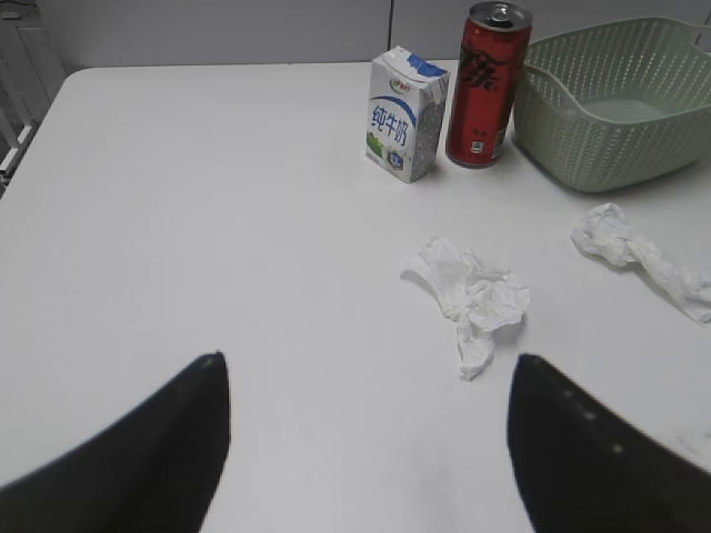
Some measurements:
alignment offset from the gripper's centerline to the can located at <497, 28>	Right 4.3 inches, up 3.4 inches.
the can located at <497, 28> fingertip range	16.4 inches.
